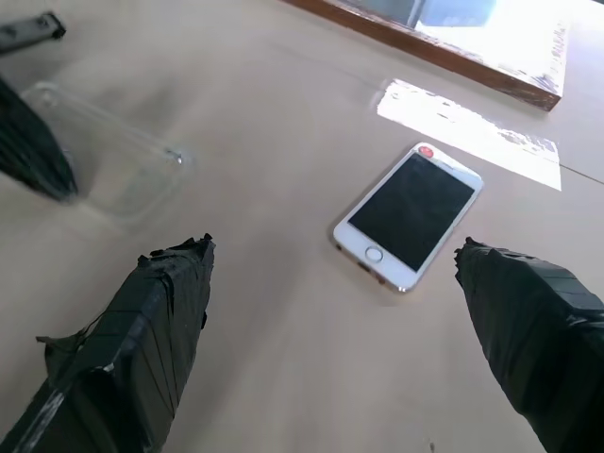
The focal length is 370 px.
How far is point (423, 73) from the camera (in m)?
0.315
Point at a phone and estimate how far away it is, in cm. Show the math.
Position in the image: (408, 213)
Edge pixels: (375, 185), (445, 241)
Span in the image = √((445 - 375)² + (241 - 185)²) = 90 px
True span ≈ 5.3 cm
Distance from the camera = focal length · true span / span in the image = 370 · 5.3 / 90 = 21.8 cm
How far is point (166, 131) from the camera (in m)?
0.229
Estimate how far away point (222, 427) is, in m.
0.149
